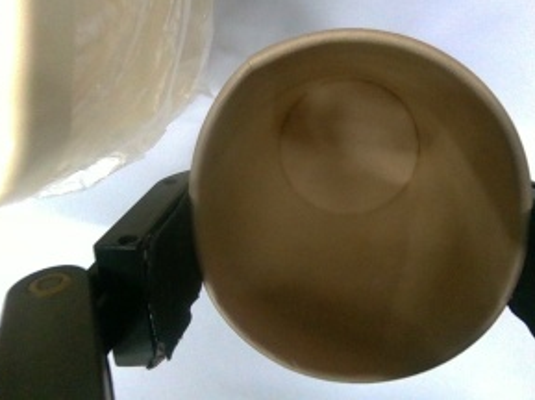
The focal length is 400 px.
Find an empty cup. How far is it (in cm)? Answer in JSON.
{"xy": [358, 206], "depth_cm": 15.1}
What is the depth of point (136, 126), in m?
0.13
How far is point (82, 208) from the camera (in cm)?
24.4
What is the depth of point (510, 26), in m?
0.21
